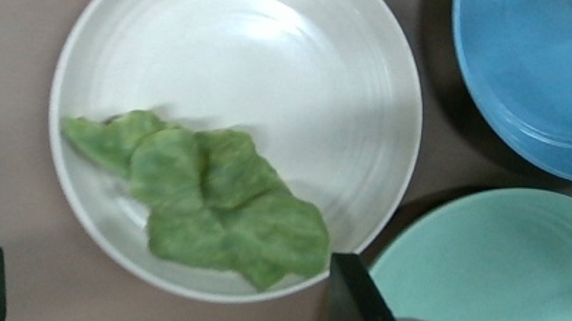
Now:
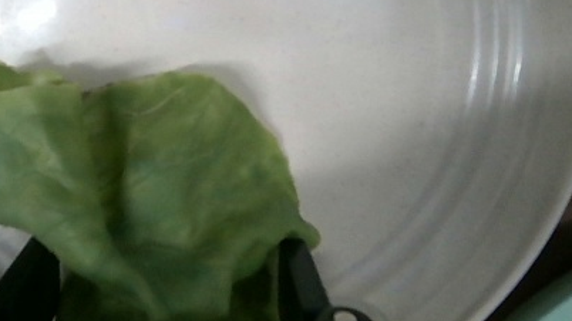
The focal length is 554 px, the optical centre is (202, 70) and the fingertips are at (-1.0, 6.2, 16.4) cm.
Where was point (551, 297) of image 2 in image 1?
[397, 236]
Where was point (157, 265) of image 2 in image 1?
[222, 212]
